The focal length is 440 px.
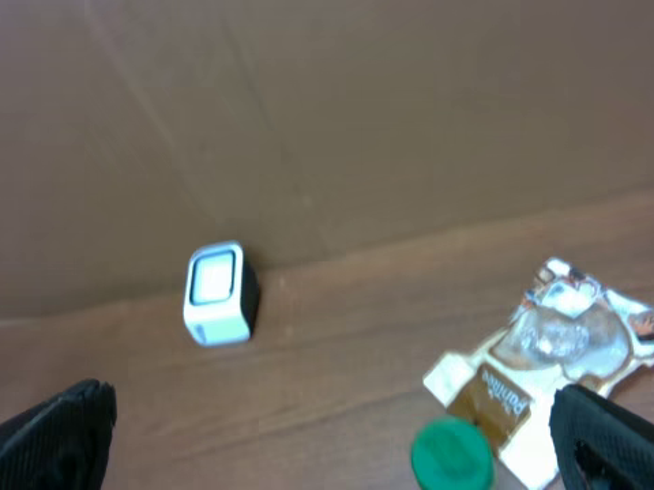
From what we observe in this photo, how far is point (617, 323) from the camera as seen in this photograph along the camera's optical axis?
44.2 cm

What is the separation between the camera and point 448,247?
2.112 feet

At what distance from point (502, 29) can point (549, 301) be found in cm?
31.0

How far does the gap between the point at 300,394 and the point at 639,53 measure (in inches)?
22.23

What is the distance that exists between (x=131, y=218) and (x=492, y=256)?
0.553 meters

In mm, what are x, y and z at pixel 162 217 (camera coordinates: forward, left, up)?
(704, 258, 44)

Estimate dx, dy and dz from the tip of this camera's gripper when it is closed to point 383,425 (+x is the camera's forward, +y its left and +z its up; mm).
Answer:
(386, -59, -163)

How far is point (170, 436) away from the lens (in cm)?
56.7

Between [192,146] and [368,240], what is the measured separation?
296 mm

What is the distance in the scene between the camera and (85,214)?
2.343 feet

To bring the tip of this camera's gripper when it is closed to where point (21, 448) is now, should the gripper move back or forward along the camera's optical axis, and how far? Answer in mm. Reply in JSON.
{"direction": "back", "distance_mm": 27}

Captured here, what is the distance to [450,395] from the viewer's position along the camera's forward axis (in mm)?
468

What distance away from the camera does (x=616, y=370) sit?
41.2 cm

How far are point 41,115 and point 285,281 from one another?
40.6 centimetres

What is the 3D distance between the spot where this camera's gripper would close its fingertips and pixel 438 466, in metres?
0.306

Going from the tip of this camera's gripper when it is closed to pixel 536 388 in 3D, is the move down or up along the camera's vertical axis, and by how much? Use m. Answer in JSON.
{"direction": "down", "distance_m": 0.105}

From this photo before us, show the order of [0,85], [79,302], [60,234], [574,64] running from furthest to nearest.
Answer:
[79,302]
[60,234]
[0,85]
[574,64]

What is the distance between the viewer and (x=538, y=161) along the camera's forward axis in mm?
588

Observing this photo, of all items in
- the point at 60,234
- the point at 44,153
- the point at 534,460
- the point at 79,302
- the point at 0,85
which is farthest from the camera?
the point at 79,302

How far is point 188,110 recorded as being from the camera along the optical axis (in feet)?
1.885

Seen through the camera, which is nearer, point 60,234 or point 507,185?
point 507,185

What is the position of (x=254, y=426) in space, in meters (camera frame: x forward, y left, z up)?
(0.535, 0.087, -0.219)

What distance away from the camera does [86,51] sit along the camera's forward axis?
53.2 cm

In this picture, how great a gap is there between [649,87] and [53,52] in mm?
717

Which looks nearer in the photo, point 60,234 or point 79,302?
point 60,234

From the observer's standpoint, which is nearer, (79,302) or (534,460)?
(534,460)

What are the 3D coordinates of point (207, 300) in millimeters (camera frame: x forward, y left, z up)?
(635, 169, -78)
